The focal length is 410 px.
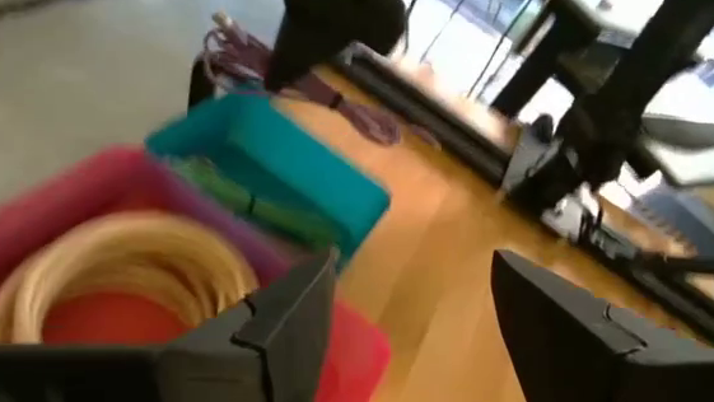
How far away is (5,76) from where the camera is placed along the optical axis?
132.1 centimetres

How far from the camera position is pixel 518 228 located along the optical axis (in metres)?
0.535

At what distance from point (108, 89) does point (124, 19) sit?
0.431m

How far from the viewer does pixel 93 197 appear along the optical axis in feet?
1.040

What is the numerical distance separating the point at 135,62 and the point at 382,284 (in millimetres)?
1571

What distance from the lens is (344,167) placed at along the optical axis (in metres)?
0.397

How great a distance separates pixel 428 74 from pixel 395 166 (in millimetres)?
224

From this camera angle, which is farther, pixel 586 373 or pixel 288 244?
pixel 288 244

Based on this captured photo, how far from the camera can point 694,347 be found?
0.193ft

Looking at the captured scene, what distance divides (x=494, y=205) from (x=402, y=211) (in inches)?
5.92

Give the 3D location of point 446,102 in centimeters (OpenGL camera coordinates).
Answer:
(13.5, 14.9, -61.4)

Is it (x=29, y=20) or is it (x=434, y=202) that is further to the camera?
(x=29, y=20)

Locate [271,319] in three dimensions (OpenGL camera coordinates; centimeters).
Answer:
(-1.4, -1.9, -6.8)

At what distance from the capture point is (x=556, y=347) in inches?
2.88

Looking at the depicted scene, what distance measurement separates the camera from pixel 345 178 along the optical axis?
1.320 ft

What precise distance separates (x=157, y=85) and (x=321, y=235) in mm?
1430

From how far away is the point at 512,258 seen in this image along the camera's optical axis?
96 mm

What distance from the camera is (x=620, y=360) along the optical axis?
2.23 inches

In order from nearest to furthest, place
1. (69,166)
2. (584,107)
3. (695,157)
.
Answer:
(584,107), (695,157), (69,166)

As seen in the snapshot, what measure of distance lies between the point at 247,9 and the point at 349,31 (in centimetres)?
213.6

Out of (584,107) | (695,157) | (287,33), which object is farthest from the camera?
(695,157)

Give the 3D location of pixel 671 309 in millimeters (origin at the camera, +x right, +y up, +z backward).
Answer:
(440, -152, -554)

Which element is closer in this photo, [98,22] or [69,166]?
[69,166]
